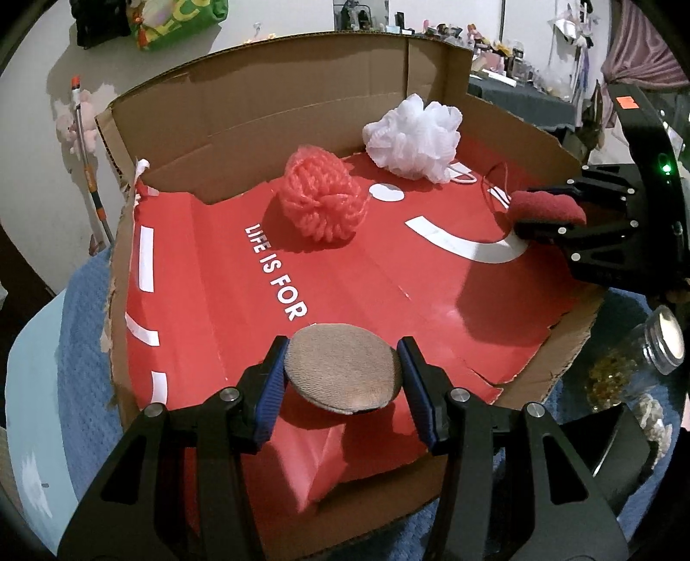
> How far does pixel (482, 151) lie from the point of view of this shot? Reply in plain English.
It's 25.5 cm away.
> Camera-wise, pixel (177, 137) or pixel (353, 375), which is closer? Reply in plain English.
Pixel (353, 375) is in front.
> How far does pixel (241, 236) lie from the point of view of this shot? Reply in plain English.
Somewhere near 19.8 cm.
> need distance pixel (177, 137) to pixel (241, 236)
Reply in plain English.
10.3 cm
> Pixel (288, 477) and pixel (178, 421): which is further from the camera? Reply in plain English.
Pixel (288, 477) is more distant.
> What's the range from the camera to pixel (174, 111)? Reply in plain English.
Close to 14.7 cm.
> How far do you reckon pixel (174, 111) is from pixel (178, 421)? Reply in plain English.
20.8 cm
> How far is pixel (353, 375) away from pixel (482, 151)? Reply in plain English.
Estimated: 28.9 cm.
